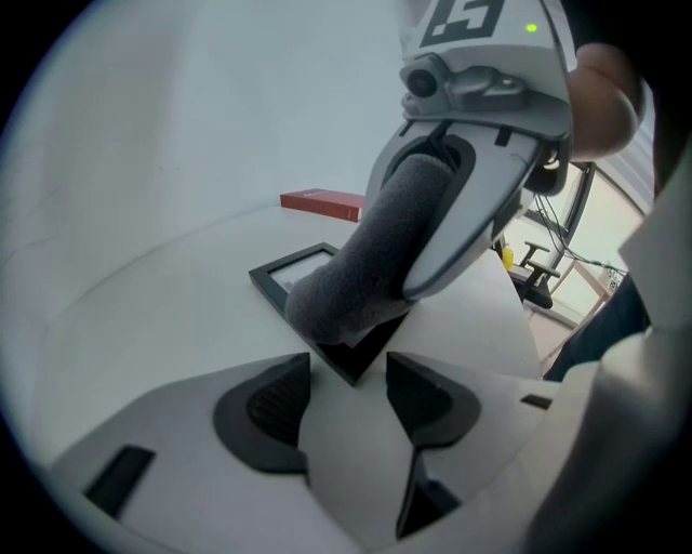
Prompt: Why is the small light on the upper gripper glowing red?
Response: The small light on the upper gripper is actually green, not red.

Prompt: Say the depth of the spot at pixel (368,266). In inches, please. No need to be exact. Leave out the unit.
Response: 4

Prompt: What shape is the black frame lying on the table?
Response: Rectangular

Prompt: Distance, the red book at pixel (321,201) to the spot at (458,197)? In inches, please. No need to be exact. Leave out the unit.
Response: 14

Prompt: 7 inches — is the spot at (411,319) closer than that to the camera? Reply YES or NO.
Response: YES

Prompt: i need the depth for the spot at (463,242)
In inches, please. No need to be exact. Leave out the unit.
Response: 3

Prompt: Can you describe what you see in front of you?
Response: A gripper is holding a dark grey, fuzzy, roll-shaped item over a black frame on a white table. A red book lies further back near a pale wall, and another pair of gripper jaws is open in the foreground. On the right, part of a person and some of the room beyond the table are visible.

